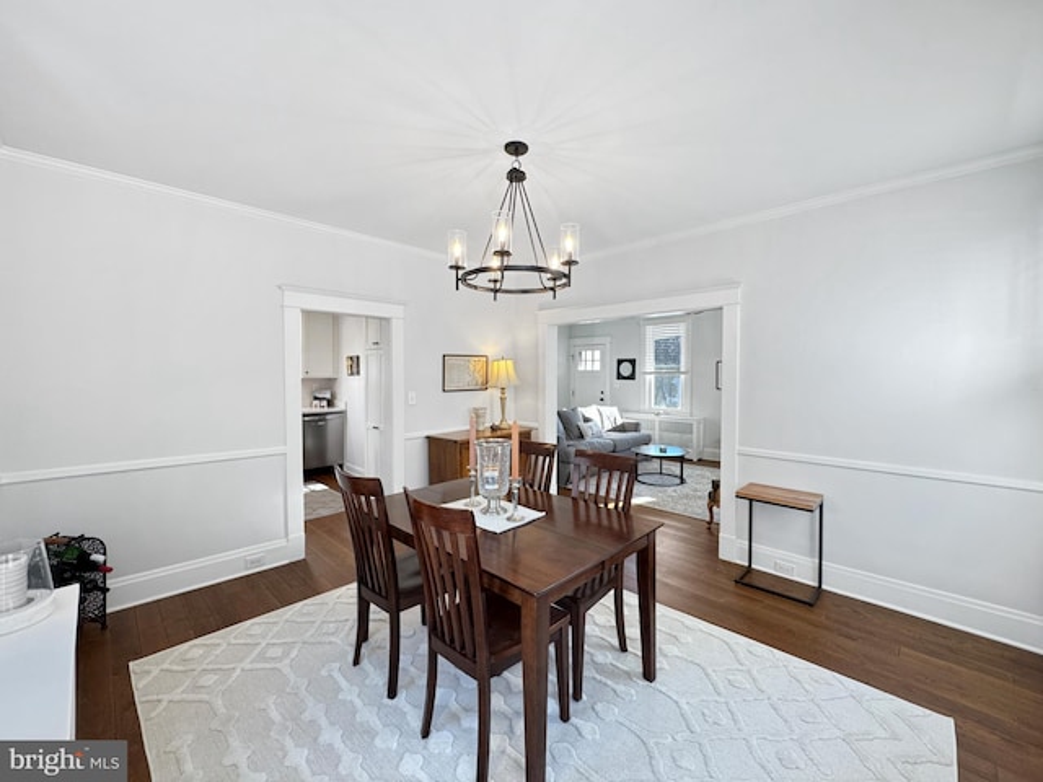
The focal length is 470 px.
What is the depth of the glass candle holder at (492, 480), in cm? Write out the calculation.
Edge pixels: (492, 438), (492, 513)
Physical span ≈ 36.7 cm
Span in the image = 513 − 438 = 75 px
Depth = focal length × physical span / span in the image = 470 × 36.7 / 75 = 230.0 cm
